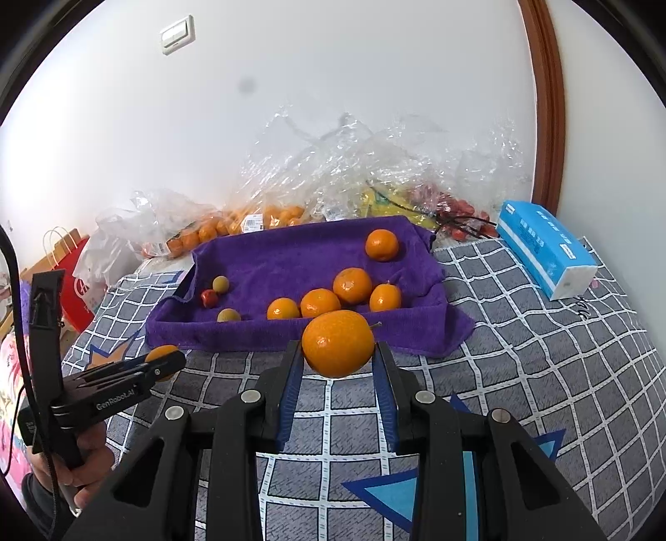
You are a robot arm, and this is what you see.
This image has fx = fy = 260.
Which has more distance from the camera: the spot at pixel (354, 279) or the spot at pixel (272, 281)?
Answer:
spot at pixel (272, 281)
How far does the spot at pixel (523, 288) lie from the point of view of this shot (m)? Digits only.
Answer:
0.249
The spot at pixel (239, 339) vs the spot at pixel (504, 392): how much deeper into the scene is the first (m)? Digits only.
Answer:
0.075
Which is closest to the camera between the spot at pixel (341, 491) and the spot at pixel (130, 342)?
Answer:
spot at pixel (341, 491)
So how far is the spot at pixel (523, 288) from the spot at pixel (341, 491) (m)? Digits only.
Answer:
0.284
